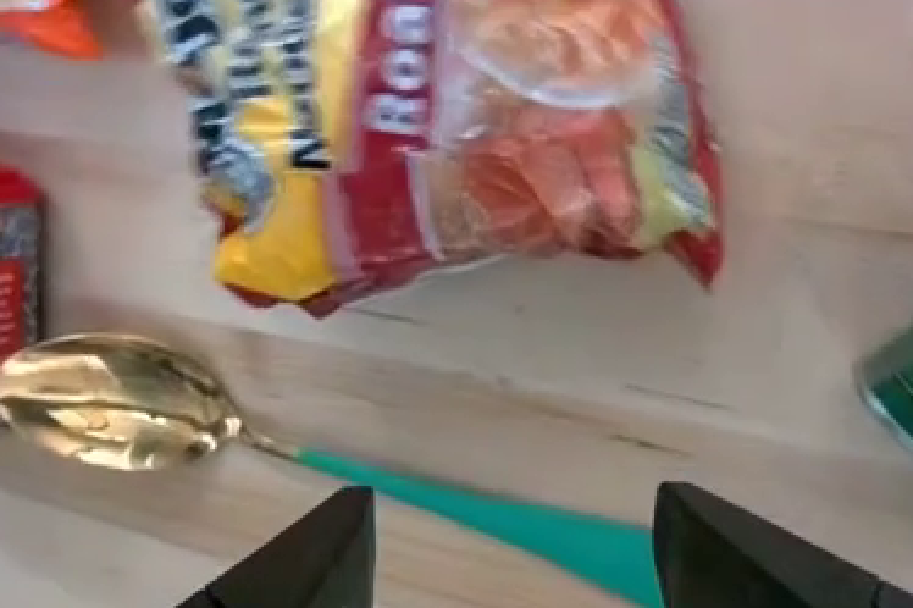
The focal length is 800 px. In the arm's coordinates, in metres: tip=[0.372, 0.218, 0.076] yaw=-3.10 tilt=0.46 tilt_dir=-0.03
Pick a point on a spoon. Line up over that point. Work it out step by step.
Spoon: pixel (108, 399)
Spot straight below the gripper: (662, 372)
Offset right in the image ≈ -0.142 m
Offset up in the image ≈ -0.020 m
Image right, in the arm's axes = (cos(yaw), sin(yaw)) = (cos(-3.10), sin(-3.10)) = (-0.999, -0.042)
Image up, in the arm's axes = (-sin(yaw), cos(yaw)) = (0.042, -0.999)
Move = offset right × image right + offset up × image up = -0.142 × (-0.999, -0.042) + (-0.020) × (0.042, -0.999) = (0.141, 0.026) m
New position = tip + move = (0.372, 0.218) + (0.141, 0.026) = (0.513, 0.244) m
Distance to move = √(0.141² + 0.026²) = 0.143 m
Lined up already (within 0.02 m)? 0.143 ≥ 0.02, so no
